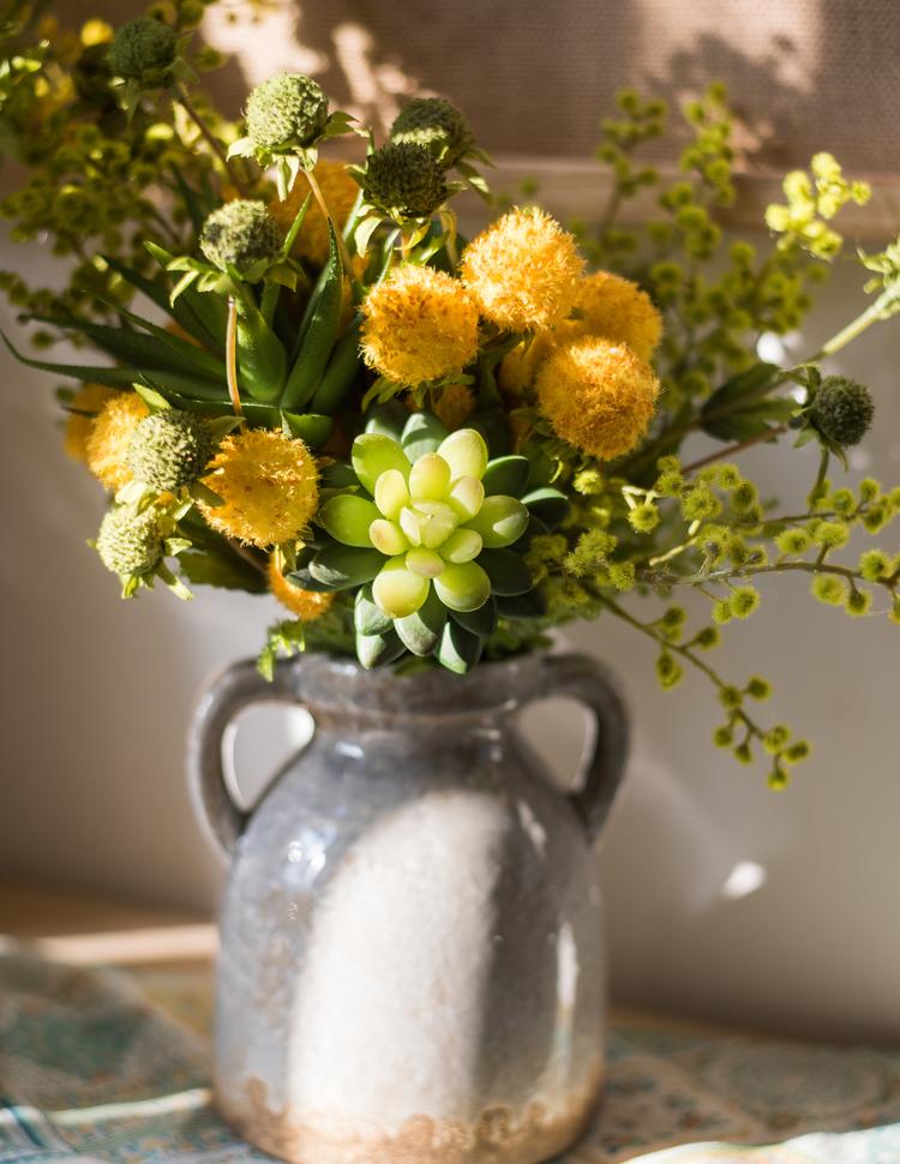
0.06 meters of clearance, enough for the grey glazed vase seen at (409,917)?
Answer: Nope.
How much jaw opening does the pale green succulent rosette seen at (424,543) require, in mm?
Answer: 80 millimeters.
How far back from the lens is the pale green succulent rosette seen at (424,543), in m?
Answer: 0.67 meters.
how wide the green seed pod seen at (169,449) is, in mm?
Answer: 29 millimeters.
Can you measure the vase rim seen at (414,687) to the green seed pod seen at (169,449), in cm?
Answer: 16 centimeters.
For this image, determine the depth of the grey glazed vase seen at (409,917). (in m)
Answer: 0.76 meters.
